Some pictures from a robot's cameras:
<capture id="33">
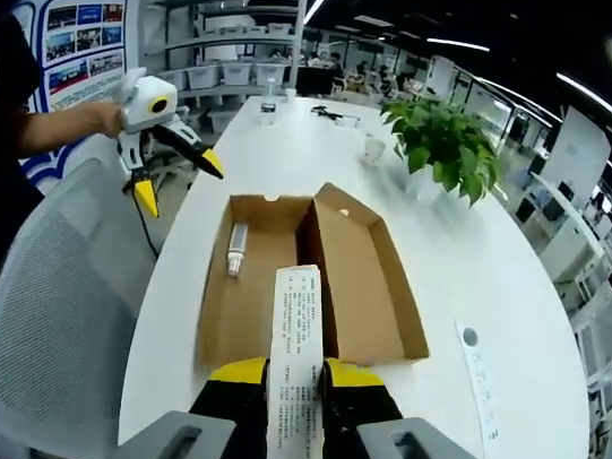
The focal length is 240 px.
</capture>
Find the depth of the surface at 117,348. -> approx. 24.8 centimetres
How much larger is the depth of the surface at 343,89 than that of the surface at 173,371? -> approx. 460.7 centimetres
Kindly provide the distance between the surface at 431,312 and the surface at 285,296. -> approx. 37.2 centimetres
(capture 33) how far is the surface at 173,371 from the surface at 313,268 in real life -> approx. 27.7 centimetres
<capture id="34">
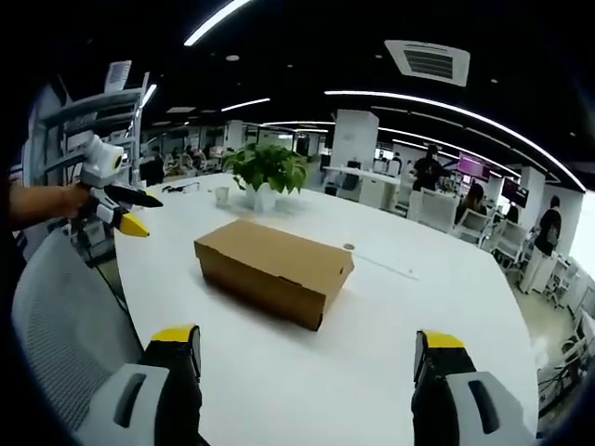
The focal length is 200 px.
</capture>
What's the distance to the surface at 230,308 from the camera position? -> approx. 33.5 centimetres
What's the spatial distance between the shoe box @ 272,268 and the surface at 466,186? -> approx. 363.2 centimetres
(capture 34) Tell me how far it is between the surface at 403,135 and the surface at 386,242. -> approx. 616.3 centimetres
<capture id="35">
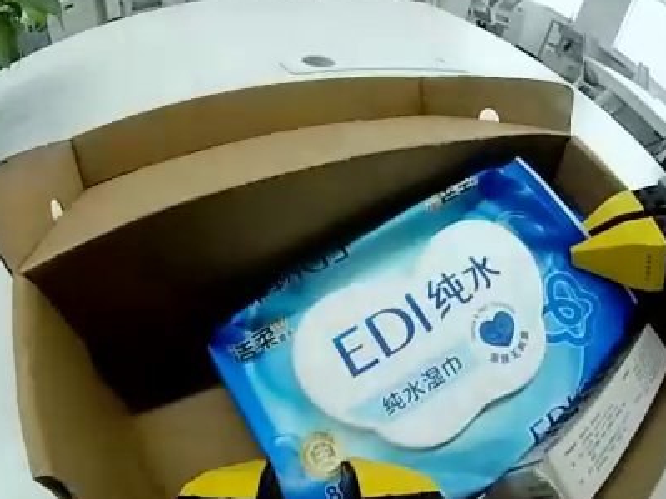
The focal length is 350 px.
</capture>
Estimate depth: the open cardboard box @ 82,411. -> approx. 8.0 centimetres
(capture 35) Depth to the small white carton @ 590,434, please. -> approx. 9.0 centimetres
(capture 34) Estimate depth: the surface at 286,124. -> approx. 540.5 centimetres
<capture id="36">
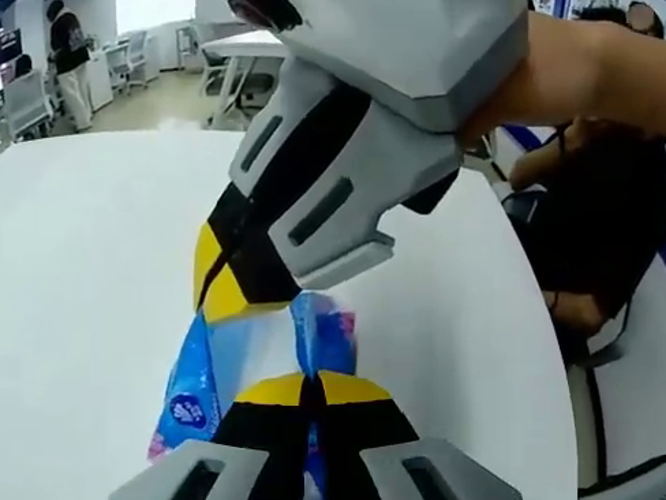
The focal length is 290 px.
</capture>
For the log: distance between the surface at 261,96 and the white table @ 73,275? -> approx. 202.8 centimetres
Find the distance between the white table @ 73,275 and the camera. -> approx. 19.2 centimetres
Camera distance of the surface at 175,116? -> approx. 222.9 centimetres
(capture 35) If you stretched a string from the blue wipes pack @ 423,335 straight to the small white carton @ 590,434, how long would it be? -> approx. 7.8 centimetres
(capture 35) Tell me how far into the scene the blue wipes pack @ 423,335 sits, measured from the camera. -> approx. 12.5 centimetres
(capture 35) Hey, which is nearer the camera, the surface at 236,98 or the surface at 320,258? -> the surface at 320,258
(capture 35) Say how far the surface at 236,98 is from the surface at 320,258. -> approx. 15.6 centimetres
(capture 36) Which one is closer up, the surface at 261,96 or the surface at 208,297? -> the surface at 208,297
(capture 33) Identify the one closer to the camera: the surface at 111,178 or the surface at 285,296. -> the surface at 285,296
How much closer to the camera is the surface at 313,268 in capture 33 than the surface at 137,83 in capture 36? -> 271.5 centimetres
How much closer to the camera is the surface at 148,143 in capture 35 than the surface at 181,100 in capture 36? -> 233.9 centimetres
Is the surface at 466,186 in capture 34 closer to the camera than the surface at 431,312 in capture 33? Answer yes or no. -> no
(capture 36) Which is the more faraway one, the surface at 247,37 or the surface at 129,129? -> the surface at 129,129
